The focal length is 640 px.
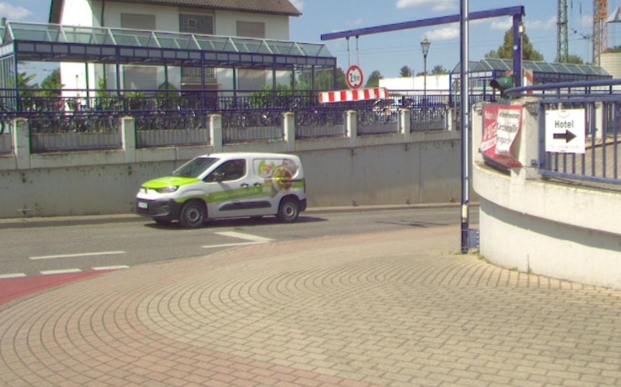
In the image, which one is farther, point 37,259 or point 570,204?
point 37,259

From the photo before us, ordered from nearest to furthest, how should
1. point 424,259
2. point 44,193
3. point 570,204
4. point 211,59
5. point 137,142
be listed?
point 570,204, point 424,259, point 44,193, point 137,142, point 211,59

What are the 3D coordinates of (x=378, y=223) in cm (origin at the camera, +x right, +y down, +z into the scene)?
(193, 79, 1790)

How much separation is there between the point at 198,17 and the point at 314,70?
574 inches

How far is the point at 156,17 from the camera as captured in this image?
3621cm

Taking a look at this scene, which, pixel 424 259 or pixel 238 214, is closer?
pixel 424 259

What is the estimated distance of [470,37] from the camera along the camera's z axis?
9.08m

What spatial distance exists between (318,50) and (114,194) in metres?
10.6

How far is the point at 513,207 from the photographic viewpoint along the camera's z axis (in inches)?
272

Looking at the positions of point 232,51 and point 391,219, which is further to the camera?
point 232,51

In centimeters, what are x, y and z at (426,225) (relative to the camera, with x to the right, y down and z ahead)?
(320, 85, 1752)

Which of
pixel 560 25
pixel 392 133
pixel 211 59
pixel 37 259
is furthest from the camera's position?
pixel 560 25

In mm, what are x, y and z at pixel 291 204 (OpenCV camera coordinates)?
(-491, 276, 17407)

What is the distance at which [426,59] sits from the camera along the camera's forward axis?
103 ft

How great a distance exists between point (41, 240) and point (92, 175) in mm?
4185

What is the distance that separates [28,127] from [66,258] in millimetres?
6453

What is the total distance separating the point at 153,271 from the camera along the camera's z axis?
908 cm

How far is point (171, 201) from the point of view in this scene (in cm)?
1559

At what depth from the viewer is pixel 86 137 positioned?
17.0 m

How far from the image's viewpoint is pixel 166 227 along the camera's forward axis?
1593cm

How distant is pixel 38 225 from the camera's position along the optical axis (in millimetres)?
15786

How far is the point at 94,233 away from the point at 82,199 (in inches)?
103

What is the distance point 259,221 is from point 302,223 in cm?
120
